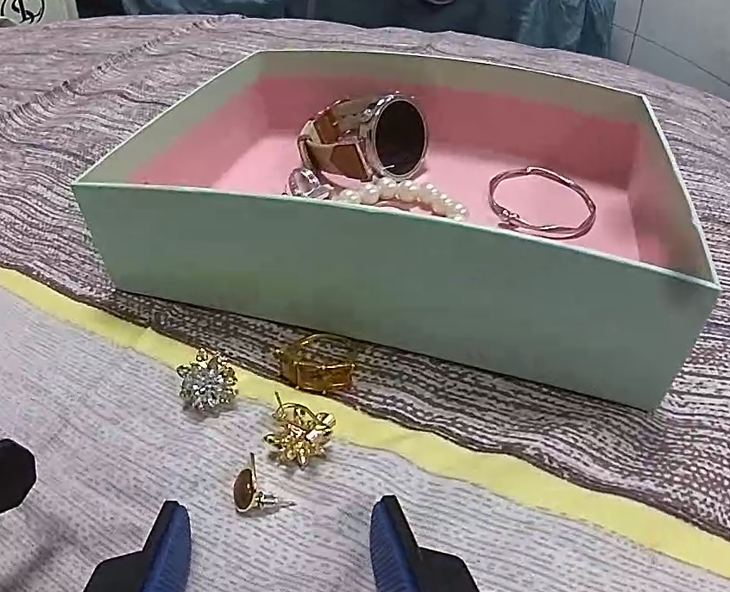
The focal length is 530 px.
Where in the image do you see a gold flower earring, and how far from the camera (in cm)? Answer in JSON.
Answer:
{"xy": [299, 435], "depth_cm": 13.7}

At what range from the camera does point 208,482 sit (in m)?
0.128

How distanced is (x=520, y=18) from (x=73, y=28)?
0.678 meters

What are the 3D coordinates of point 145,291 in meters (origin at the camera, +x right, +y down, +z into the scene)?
(-0.081, -0.003, 0.184)

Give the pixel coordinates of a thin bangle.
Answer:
(543, 204)

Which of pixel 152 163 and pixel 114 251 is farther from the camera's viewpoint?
pixel 152 163

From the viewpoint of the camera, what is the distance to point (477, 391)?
0.152 m

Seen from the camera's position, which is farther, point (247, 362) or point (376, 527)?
point (247, 362)

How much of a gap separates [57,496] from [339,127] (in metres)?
0.220

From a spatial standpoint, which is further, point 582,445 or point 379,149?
point 379,149

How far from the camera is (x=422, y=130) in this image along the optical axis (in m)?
0.240

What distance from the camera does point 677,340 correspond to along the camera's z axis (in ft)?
0.406

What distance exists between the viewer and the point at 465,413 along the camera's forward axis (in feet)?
0.481

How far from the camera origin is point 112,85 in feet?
1.127

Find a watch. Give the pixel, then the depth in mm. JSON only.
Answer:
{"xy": [370, 139], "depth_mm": 219}

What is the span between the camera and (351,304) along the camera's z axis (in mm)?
157

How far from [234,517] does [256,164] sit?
18.6 cm

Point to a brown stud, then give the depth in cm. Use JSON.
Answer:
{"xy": [248, 489], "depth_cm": 12.6}

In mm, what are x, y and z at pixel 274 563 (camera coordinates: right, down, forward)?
(-20, 62, 111)

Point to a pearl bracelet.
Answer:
(414, 195)

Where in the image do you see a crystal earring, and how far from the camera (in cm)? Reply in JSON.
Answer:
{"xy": [206, 383], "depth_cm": 14.6}

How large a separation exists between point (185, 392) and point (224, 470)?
29mm

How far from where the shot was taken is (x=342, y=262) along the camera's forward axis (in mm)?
147
